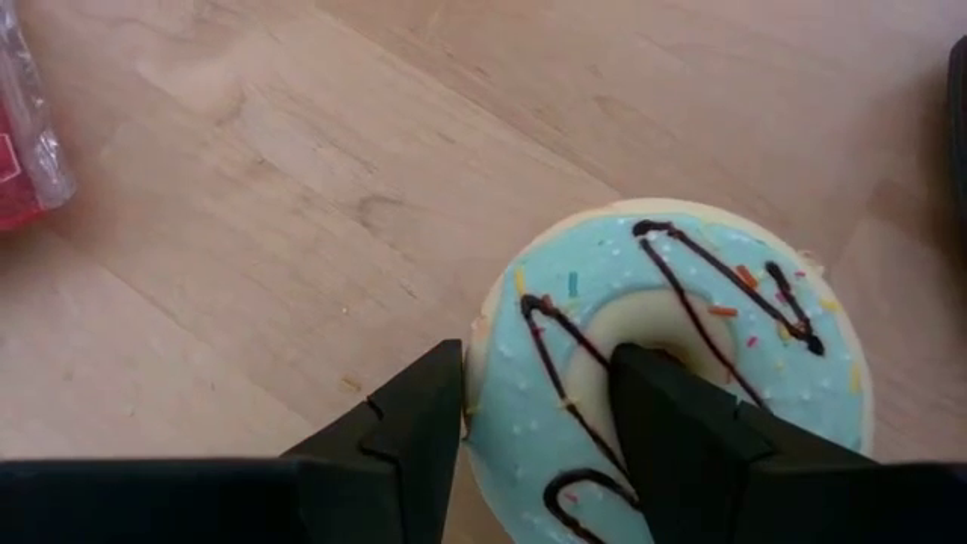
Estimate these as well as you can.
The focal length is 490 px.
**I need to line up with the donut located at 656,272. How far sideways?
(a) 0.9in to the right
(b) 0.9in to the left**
(a) 0.9in to the right

